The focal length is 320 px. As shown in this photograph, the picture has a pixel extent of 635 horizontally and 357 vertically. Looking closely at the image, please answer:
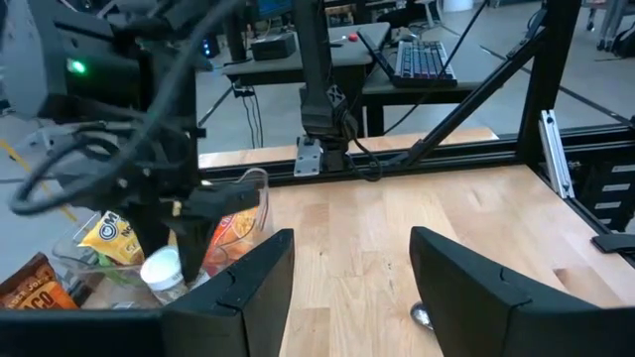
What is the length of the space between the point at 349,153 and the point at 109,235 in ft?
1.493

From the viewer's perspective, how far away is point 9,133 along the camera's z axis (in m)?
3.558

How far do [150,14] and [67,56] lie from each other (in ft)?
0.242

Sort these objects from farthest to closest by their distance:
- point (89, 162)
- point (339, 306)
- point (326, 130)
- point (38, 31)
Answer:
point (326, 130) > point (339, 306) > point (89, 162) > point (38, 31)

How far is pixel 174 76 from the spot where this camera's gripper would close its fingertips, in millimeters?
221

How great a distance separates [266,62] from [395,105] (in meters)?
0.405

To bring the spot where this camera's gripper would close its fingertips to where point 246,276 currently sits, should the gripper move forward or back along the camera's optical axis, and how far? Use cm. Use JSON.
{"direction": "back", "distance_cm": 3.9}

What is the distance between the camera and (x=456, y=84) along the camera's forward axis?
2.566ft

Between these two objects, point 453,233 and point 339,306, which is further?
point 453,233

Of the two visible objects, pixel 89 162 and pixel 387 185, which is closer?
pixel 89 162

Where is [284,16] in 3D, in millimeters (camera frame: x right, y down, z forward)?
(-105, -485, 938)

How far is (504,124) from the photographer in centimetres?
227.3

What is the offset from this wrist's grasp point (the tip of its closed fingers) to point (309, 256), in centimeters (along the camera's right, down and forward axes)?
(-2.6, 9.1, 36.3)

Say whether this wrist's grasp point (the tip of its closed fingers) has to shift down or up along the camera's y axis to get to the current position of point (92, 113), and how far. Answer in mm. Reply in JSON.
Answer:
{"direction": "up", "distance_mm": 67}

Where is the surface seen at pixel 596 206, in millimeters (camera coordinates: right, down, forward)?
(554, 51, 636)

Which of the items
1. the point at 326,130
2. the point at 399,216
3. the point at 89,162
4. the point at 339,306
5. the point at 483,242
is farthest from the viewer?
the point at 326,130

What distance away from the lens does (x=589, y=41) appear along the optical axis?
12.570 ft

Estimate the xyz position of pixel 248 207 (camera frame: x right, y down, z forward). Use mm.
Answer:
(-60, 22, 271)

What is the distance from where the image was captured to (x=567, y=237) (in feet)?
1.443

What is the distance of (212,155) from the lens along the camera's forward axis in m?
0.788

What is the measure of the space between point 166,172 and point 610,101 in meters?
3.352

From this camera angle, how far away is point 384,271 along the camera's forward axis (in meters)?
0.431

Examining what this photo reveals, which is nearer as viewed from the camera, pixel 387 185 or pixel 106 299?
pixel 106 299

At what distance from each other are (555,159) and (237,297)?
62.5 centimetres

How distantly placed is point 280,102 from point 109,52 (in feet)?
10.692

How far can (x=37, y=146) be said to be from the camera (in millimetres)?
3230

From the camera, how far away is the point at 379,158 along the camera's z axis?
0.648 m
